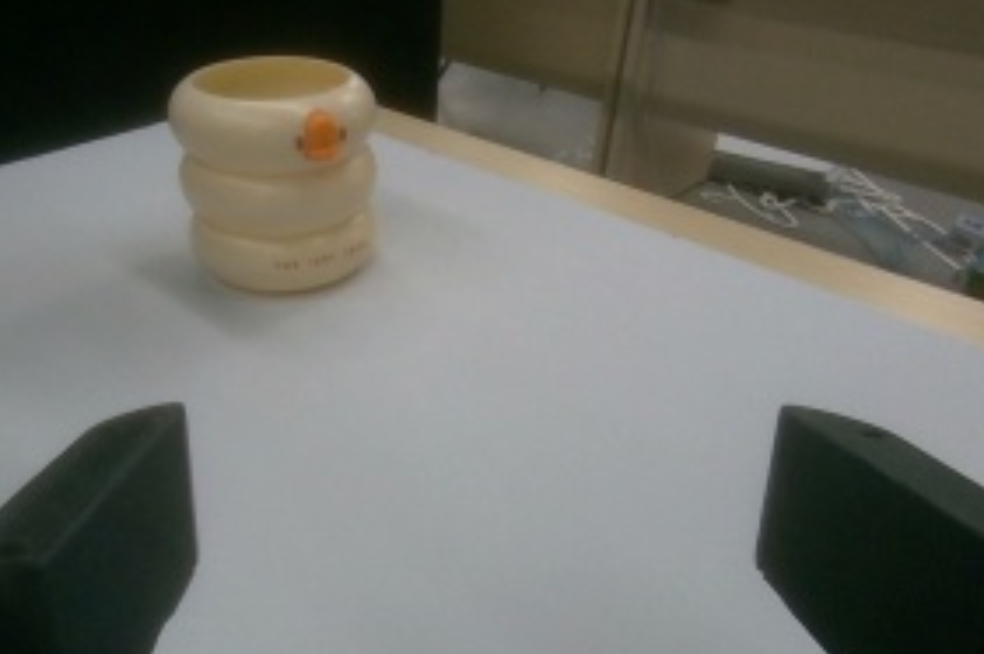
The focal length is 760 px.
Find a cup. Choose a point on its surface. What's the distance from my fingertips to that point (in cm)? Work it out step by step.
Where the fingertips would meet: at (465, 435), depth ≈ 11.2 cm
Cup: at (267, 113), depth ≈ 34.5 cm
Forward = object depth − fingertip depth = 34.5 − 11.2 = 23.3 cm
Right of the fingertips ≈ -7.1 cm
Down from the fingertips ≈ -13.3 cm
Distance = √(forward² + right² + down²) = √(23.3² + (-7.1)² + (-13.3)²) = 27.8 cm
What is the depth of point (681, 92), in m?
1.636
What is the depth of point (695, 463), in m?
0.305
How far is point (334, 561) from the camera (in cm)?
26.4
